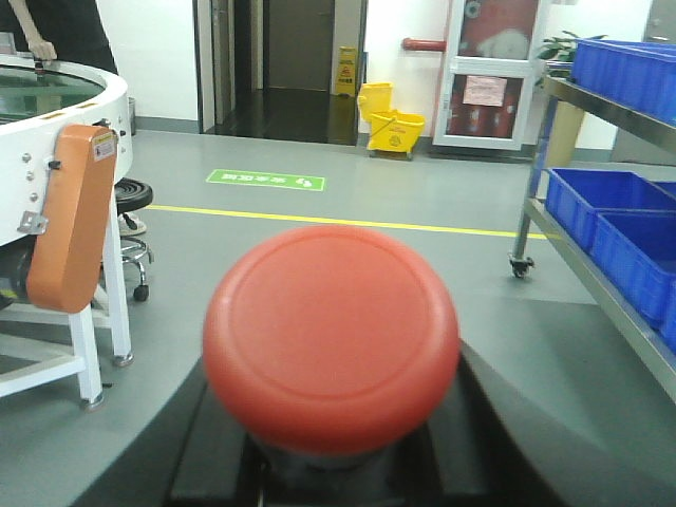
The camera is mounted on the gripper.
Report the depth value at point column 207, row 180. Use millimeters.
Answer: 3434
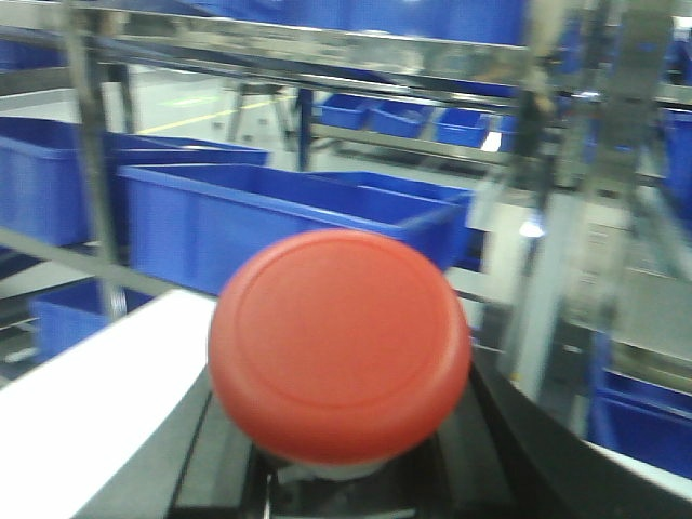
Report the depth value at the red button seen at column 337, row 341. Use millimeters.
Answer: 76
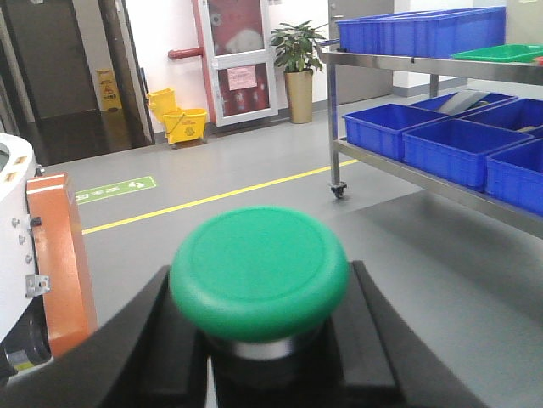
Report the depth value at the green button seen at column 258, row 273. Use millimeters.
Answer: 83
